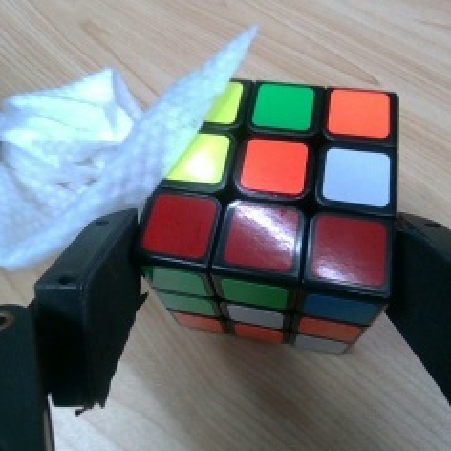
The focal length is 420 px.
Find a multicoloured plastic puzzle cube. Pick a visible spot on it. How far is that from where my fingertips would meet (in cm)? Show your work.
Where the fingertips would meet: at (251, 253), depth ~ 11.2 cm
Multicoloured plastic puzzle cube: at (266, 236), depth ~ 7.9 cm
Ahead = object depth - fingertip depth = 7.9 - 11.2 = -3.3 cm
Right of the fingertips ~ 0.0 cm
Down from the fingertips ~ -0.6 cm
Total distance = sqrt(ahead**2 + right**2 + down**2) = sqrt((-3.3)**2 + 0.0**2 + (-0.6)**2) = 3.4 cm
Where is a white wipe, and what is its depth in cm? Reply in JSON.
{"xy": [92, 151], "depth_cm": 12.6}
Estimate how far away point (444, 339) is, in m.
0.073
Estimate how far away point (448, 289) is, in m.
0.072
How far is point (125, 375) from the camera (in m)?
0.132
